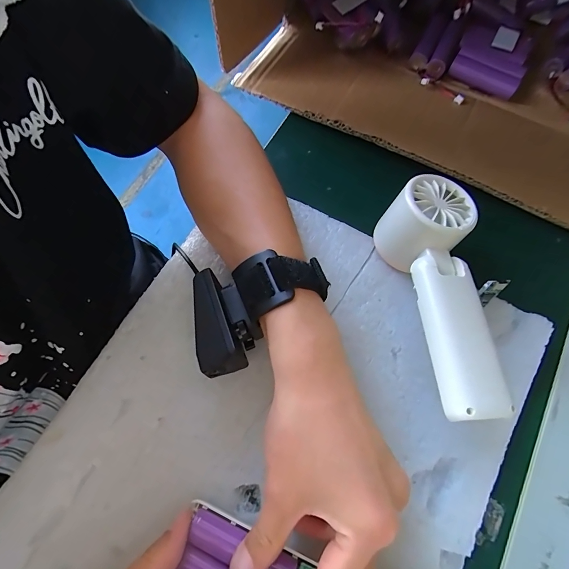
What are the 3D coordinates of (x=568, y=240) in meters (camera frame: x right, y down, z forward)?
(0.243, -0.038, 0.282)

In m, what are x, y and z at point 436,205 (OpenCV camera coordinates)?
(0.107, -0.056, 0.231)

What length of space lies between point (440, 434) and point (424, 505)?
0.04 m

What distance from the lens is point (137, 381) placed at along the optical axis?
0.24m

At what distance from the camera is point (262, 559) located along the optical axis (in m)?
0.17

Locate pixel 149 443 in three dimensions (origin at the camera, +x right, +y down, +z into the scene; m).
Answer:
(-0.092, 0.109, 0.225)

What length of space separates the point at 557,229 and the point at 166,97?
1.081 ft

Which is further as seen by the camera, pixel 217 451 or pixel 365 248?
pixel 365 248

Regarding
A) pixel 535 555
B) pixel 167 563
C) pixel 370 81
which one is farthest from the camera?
pixel 370 81

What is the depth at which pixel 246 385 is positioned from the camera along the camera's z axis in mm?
235

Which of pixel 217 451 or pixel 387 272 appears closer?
pixel 217 451

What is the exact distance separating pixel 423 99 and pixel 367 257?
18.7cm

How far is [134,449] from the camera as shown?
0.729 feet

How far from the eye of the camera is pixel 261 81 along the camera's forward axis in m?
0.33

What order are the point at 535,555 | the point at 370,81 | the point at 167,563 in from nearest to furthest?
the point at 167,563 < the point at 535,555 < the point at 370,81

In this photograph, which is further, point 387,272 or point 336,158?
point 336,158

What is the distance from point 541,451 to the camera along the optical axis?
9.04 inches

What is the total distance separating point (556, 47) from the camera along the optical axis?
0.34 meters

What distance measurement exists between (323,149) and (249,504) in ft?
1.06

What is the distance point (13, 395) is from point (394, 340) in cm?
26.6

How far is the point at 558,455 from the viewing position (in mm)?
230

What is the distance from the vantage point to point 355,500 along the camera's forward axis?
0.15 m

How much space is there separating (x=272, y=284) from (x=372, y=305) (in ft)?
0.34
